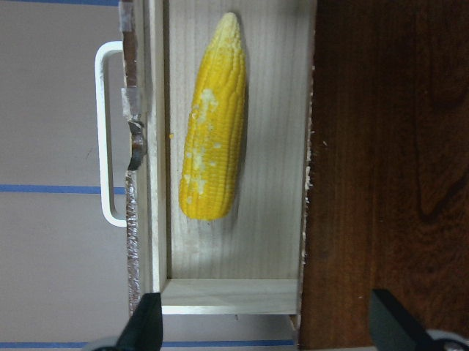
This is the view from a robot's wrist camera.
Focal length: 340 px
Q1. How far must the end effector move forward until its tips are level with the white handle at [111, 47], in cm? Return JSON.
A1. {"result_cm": 14.4}

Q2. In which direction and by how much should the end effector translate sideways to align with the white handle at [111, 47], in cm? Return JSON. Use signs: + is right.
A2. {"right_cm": -11.9}

